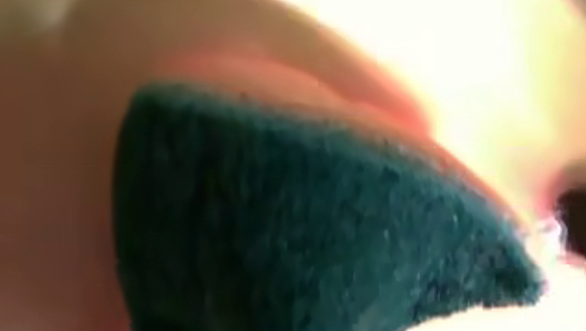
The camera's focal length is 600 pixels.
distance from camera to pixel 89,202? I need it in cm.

In camera coordinates, pixel 89,202 has a depth of 9.6 cm.

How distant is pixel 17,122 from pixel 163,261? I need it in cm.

The 3D distance between pixel 163,261 and pixel 17,122 comes to 3.1 cm.

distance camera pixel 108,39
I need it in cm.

The camera sees pixel 108,39 at a depth of 9.1 cm.

